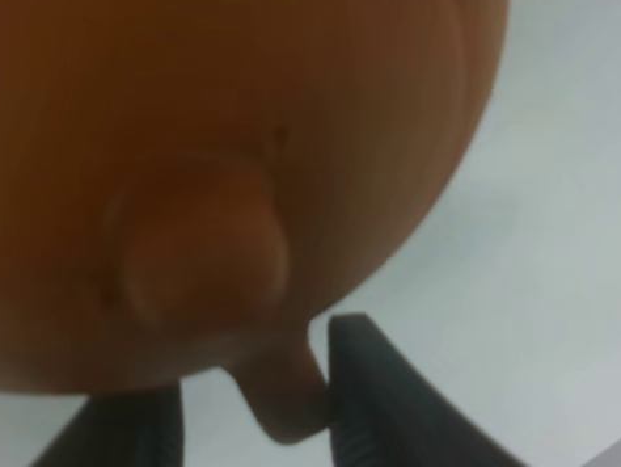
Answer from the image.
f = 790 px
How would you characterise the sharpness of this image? The image is soft and blurry, particularly on the nearest parts of the scene.
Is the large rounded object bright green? No, it is brownish orange.
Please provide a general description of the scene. A large, rounded, brownish-orange object with short protrusions fills much of the upper left of the view. Dark gripper fingers are visible along the bottom edge, and a plain pale surface lies behind them.
